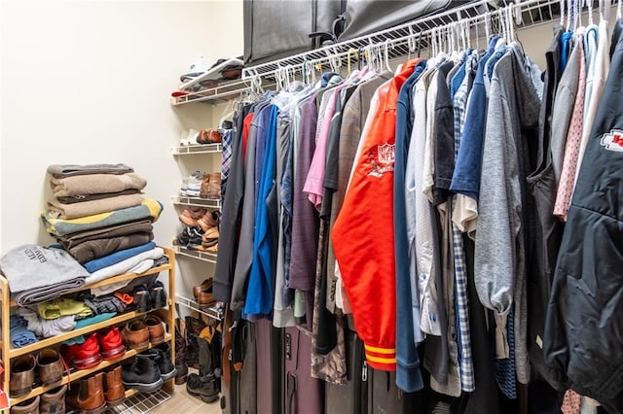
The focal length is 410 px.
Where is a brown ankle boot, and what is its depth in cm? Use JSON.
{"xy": [21, 375], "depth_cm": 127.9}
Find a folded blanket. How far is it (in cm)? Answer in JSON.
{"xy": [101, 219], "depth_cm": 148.3}
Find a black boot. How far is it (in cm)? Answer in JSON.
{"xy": [180, 352], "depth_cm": 185.6}
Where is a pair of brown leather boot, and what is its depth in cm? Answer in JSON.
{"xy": [27, 370], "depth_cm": 131.3}
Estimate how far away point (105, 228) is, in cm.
150.6
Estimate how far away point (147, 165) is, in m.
1.854
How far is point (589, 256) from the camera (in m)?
0.678
